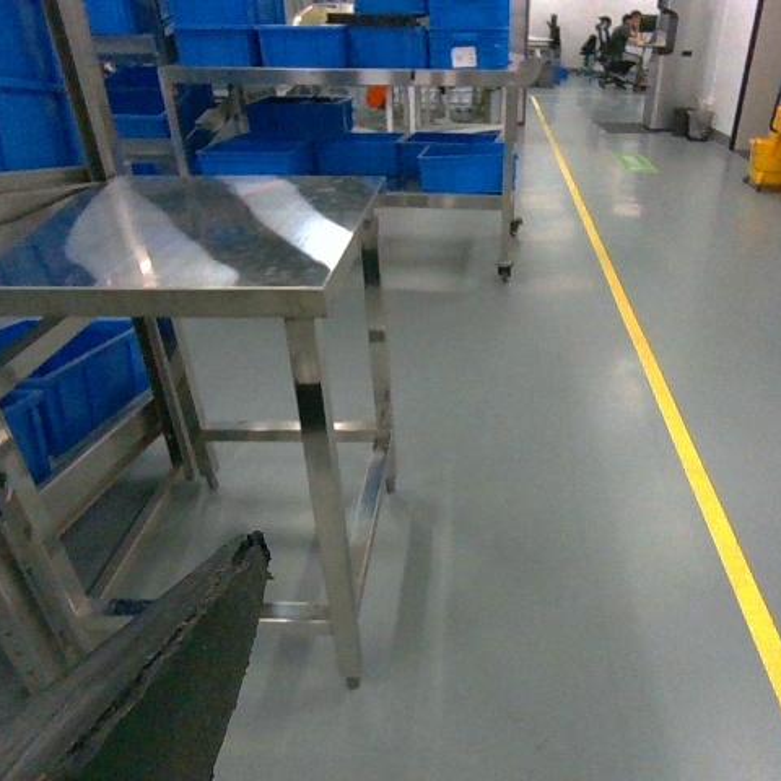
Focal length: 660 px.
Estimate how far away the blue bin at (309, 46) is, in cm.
268.7
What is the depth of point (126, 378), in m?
1.563
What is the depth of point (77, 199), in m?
1.142
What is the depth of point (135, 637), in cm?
7.5
